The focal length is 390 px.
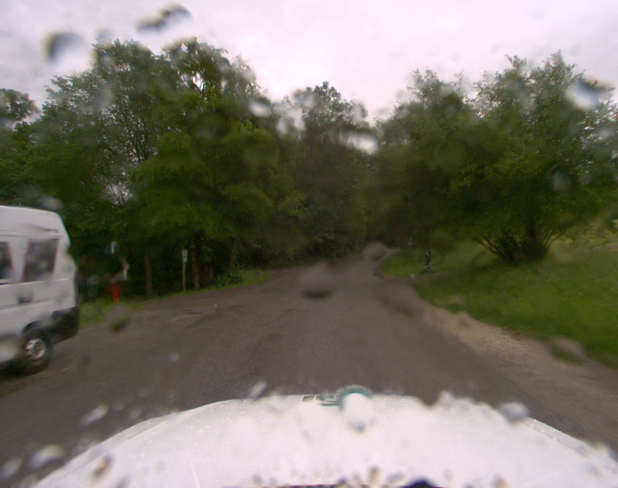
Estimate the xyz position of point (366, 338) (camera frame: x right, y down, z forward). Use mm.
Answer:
(973, 1557, 6551)

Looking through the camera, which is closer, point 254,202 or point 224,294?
point 224,294

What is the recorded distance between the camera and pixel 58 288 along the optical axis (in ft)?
21.4

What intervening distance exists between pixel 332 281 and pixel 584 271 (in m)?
10.7

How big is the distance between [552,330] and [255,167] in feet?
53.5

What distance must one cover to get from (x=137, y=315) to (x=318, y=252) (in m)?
34.1

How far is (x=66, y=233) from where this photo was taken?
6.94 meters

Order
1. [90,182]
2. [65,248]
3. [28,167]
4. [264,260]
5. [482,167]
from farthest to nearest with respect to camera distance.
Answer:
[264,260]
[90,182]
[28,167]
[482,167]
[65,248]

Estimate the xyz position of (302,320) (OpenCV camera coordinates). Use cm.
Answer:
(-12, 161, 850)

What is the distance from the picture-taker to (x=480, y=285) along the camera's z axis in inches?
463

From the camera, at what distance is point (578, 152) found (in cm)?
1014

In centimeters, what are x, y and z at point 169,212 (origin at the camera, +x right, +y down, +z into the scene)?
(-643, -142, 1872)

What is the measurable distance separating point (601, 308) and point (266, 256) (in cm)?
3182

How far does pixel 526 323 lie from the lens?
805cm

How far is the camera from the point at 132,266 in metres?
31.6

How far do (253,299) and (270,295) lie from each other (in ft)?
2.64

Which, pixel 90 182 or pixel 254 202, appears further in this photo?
pixel 90 182

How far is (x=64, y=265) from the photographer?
6.69 m

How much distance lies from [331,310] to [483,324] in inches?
138

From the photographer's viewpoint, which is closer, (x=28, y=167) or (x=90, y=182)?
(x=28, y=167)

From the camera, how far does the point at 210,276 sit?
25.4 m

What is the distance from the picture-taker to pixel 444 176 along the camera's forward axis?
12.2 meters

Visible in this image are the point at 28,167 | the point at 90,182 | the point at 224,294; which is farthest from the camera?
the point at 90,182
